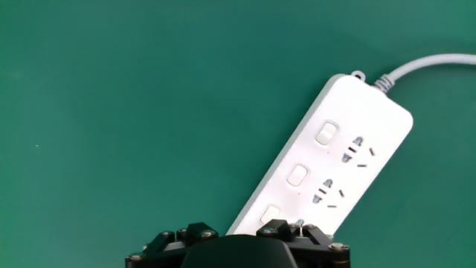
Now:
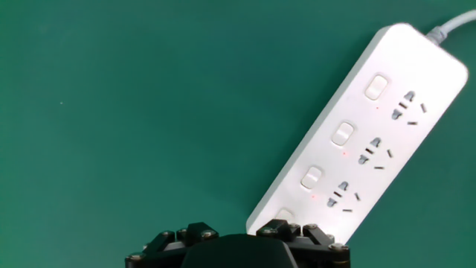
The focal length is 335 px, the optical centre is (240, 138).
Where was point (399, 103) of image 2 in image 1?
[348, 147]
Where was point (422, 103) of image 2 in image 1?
[370, 148]
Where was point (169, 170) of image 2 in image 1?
[140, 206]
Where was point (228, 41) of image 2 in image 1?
[191, 88]
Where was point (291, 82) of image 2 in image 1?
[252, 124]
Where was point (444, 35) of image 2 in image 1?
[391, 82]
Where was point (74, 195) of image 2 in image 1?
[53, 229]
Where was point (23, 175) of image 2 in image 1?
[7, 210]
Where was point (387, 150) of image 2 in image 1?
[339, 190]
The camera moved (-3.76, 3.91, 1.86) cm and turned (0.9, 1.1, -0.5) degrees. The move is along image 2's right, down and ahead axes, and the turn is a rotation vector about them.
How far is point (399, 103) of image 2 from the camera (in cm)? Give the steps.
Same point in image 1: (348, 147)
Lens distortion: small
With the camera's turn undone = (348, 147) rotated by (-0.9, -1.1, 0.5) degrees = (341, 153)
Parallax in x = 341 - 399 = -58 px
Pixels from centre = 341 - 240 = 101 px
Depth = (focal length × move right - pixels from centre × move ahead) / parallax = (335 × (-3.76) - 101 × 1.86) / (-58) = (-1259.6 - 187.86) / (-58) = -1447.46 / (-58) = 25.0 cm
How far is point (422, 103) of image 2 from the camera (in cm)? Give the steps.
Same point in image 1: (370, 148)
Lens distortion: small
With the camera's turn undone = (370, 148) rotated by (-0.9, -1.1, 0.5) degrees = (363, 154)
Parallax in x = 363 - 422 = -59 px
Pixels from centre = 363 - 240 = 123 px
Depth = (focal length × move right - pixels from centre × move ahead) / parallax = (335 × (-3.76) - 123 × 1.86) / (-59) = (-1259.6 - 228.78) / (-59) = -1488.38 / (-59) = 25.2 cm
